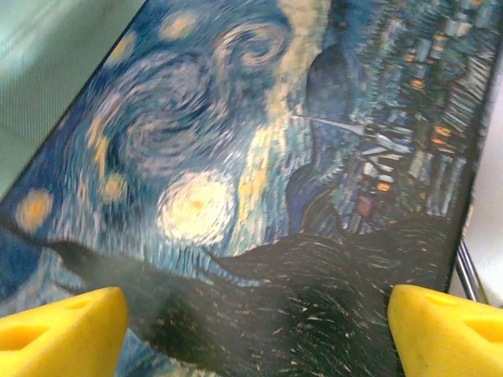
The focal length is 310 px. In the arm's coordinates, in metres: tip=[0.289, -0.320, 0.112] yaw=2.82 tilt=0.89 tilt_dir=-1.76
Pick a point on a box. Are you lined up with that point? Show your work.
Box: pixel (236, 157)
Where the gripper would land if it went straight down: (262, 305)
Gap right in the image ≈ -0.009 m
Gap up in the image ≈ 0.056 m
Image right, in the arm's axes = (cos(yaw), sin(yaw)) = (cos(2.82), sin(2.82)) = (-0.949, 0.316)
Image up, in the arm's axes = (-sin(yaw), cos(yaw)) = (-0.316, -0.949)
Move = gap right × image right + gap up × image up = -0.009 × (-0.949, 0.316) + 0.056 × (-0.316, -0.949) = (-0.009, -0.056) m
New position = tip + move = (0.289, -0.320) + (-0.009, -0.056) = (0.280, -0.376) m
Distance to move = √((-0.009)² + (-0.056)²) = 0.057 m
Lined up (within 0.02 m)? 0.057 ≥ 0.02, so no
